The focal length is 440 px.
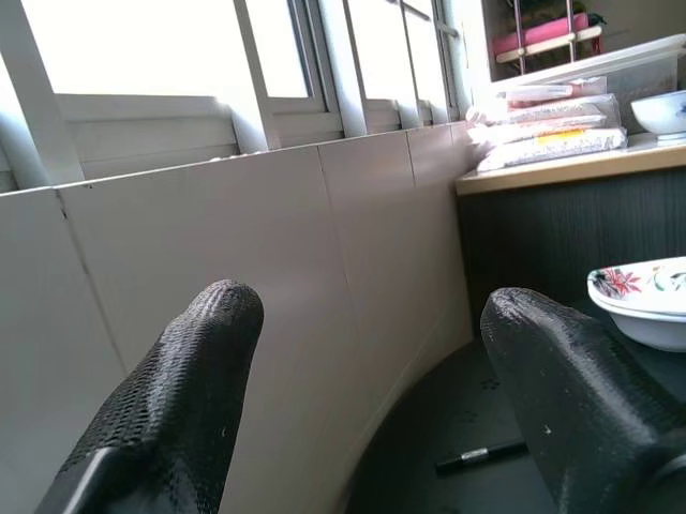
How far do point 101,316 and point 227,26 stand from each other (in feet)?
0.866

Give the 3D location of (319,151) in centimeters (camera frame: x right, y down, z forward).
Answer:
(-2.1, -8.4, 34.3)

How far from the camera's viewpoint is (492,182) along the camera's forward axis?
0.638m

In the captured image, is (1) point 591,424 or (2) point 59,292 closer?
(1) point 591,424

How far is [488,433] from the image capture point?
0.352m

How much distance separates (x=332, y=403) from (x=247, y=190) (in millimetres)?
177

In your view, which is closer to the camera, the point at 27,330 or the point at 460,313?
the point at 27,330

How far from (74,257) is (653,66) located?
0.909m

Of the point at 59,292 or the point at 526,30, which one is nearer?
the point at 59,292

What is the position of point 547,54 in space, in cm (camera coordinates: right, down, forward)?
(47.4, -47.9, 101.3)

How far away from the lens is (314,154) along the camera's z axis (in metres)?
0.337

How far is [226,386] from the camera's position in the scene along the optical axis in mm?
76

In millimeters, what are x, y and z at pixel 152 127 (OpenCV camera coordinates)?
(-140, -93, 311)

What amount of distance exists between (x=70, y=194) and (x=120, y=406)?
14.8 centimetres

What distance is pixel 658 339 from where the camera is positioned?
39.5cm

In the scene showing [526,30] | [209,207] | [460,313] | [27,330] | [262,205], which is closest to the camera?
[27,330]

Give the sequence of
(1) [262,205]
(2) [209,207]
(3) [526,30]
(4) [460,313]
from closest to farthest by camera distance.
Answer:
(2) [209,207] < (1) [262,205] < (4) [460,313] < (3) [526,30]

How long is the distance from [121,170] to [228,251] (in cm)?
10.3

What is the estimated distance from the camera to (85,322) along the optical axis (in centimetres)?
17.7

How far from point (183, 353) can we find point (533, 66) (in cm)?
118.0

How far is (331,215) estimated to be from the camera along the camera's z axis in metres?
0.354

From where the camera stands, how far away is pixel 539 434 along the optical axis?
0.077 meters

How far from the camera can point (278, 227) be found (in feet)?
0.955
